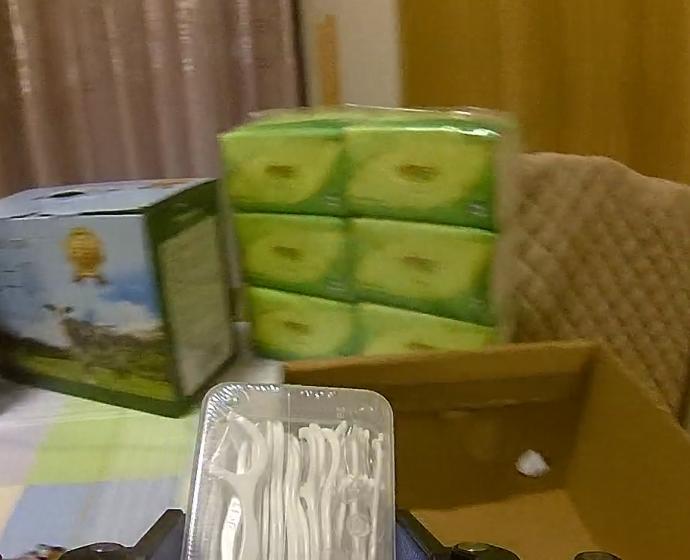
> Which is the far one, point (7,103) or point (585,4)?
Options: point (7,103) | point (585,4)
point (7,103)
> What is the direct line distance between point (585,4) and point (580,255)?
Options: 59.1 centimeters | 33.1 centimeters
33.1 centimeters
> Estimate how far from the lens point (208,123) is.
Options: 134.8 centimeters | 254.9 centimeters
134.8 centimeters
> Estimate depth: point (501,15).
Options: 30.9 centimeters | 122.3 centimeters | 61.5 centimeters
61.5 centimeters
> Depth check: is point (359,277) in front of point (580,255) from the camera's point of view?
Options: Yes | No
Yes
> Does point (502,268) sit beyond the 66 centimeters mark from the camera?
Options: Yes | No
No
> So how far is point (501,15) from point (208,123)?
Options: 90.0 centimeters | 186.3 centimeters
90.0 centimeters
